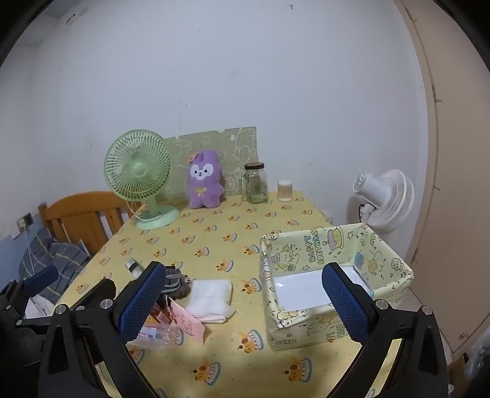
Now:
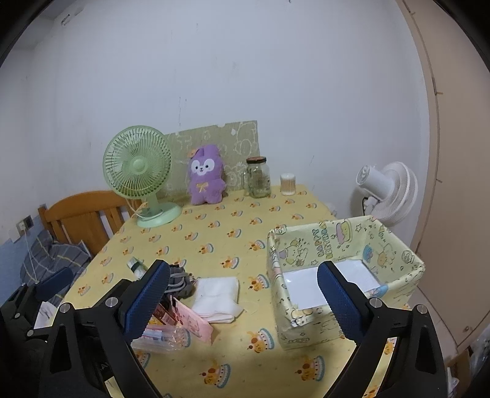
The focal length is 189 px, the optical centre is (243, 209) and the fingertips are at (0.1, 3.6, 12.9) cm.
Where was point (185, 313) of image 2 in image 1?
[179, 313]
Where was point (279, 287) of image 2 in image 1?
[267, 289]
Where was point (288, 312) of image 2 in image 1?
[274, 313]
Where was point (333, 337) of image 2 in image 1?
[320, 340]
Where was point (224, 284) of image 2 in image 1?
[217, 286]
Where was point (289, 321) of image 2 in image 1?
[275, 322]
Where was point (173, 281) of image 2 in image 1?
[169, 282]
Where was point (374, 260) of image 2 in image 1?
[365, 267]
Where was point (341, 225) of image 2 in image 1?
[333, 232]
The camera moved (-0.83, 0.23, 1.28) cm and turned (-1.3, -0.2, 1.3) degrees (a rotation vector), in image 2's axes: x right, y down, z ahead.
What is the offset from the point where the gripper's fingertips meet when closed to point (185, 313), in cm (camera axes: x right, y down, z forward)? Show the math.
Match in image 1: (179, 313)
Lens distortion: too large to triangulate
Depth by eye ≈ 23.2 cm
Right of the camera ≈ -8.4 cm
Down from the camera ≈ 14.9 cm
From the fingertips = (right, down, depth) - fingertips = (-8.4, 14.9, 23.2) - (0.1, 3.6, 12.9) = (-8.5, 11.3, 10.3) cm
Between the fingers? no
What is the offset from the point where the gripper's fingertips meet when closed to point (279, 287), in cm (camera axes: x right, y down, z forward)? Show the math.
Match in image 1: (267, 289)
Lens distortion: small
Without the rotation = (267, 289) rotated by (1.3, 0.2, -1.3) degrees = (269, 283)
Parallax in x = 269 - 279 = -10 px
Pixels from centre = 269 - 243 = 26 px
Depth = (focal length × move right - pixels from centre × move ahead) / parallax = (189 × (-0.83) - 26 × 1.28) / (-10) = (-156.87 - 33.28) / (-10) = -190.15 / (-10) = 19.0 cm
Right of the camera ≈ 3.9 cm
Down from the camera ≈ 8.3 cm
From the fingertips = (right, down, depth) - fingertips = (3.9, 8.3, 19.0) - (0.1, 3.6, 12.9) = (3.8, 4.7, 6.1) cm
Between the fingers? no
